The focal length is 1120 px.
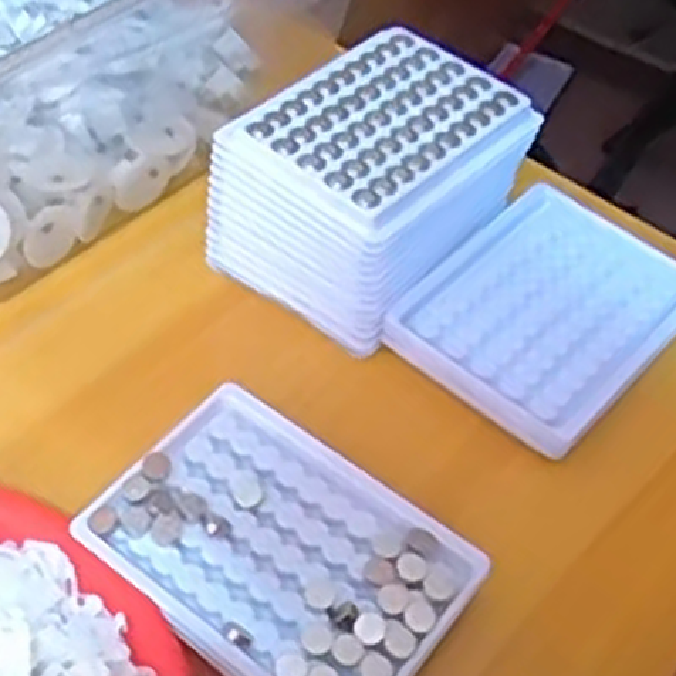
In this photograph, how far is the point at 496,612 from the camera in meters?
0.44

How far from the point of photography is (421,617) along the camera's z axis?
0.41 m

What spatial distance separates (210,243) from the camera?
0.53 meters

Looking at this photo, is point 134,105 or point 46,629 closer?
point 46,629

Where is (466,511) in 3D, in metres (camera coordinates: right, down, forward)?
(0.052, 0.072, 0.473)

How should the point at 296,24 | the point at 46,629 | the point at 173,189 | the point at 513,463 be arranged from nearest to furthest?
the point at 46,629
the point at 513,463
the point at 173,189
the point at 296,24

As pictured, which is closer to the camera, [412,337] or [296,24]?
[412,337]

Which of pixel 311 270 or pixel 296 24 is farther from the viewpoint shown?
pixel 296 24

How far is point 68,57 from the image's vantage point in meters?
0.55

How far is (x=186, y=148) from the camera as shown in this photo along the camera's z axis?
56.1 cm

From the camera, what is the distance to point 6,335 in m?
0.51

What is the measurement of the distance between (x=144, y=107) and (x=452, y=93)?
16.0 cm

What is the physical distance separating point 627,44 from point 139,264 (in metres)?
1.12

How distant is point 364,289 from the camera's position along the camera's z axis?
49.5 cm

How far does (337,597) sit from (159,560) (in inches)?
2.63

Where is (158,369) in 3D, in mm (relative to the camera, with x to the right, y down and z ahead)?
(-84, 15, 516)

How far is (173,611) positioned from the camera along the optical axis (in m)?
0.40

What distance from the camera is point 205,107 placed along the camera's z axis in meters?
0.61

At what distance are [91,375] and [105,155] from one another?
11.8 cm

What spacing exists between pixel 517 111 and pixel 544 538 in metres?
0.20

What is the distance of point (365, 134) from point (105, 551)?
0.22m

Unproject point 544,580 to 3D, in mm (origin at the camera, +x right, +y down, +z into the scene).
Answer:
(80, 96, 458)

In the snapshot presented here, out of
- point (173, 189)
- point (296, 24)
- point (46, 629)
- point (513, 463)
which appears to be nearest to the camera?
point (46, 629)
